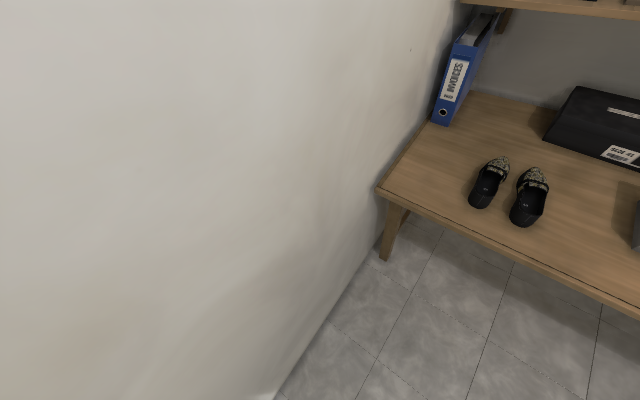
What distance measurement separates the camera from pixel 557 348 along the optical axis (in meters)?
1.19

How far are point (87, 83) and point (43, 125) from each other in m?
0.04

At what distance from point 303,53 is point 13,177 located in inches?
12.77

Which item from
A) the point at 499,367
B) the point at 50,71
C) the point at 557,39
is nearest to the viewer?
the point at 50,71

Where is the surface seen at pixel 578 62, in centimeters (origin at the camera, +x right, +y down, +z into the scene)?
(93.7, -49.8, 89.1)

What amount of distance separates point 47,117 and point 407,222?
1681 mm

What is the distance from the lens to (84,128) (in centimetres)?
19.5

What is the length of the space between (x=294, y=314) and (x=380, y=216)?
2.318 ft

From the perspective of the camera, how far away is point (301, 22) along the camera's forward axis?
322mm

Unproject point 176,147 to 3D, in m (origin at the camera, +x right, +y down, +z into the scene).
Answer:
(-0.153, -0.056, 0.262)

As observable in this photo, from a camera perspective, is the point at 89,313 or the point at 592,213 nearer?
the point at 89,313

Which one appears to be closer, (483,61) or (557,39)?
(557,39)

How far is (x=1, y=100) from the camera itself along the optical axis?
0.16 m

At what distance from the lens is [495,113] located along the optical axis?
1.05 metres

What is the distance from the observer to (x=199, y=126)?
0.27 metres

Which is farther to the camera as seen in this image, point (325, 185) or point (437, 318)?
point (437, 318)

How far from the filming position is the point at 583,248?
70.8 cm

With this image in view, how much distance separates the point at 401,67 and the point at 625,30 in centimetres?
78.0

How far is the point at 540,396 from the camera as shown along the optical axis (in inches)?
43.29

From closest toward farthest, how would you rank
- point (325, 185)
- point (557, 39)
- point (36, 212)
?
point (36, 212) → point (325, 185) → point (557, 39)

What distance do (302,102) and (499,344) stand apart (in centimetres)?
151.5

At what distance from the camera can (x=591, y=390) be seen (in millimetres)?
1090

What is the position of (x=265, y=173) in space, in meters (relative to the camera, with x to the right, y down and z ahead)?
(-0.088, -0.043, 0.399)
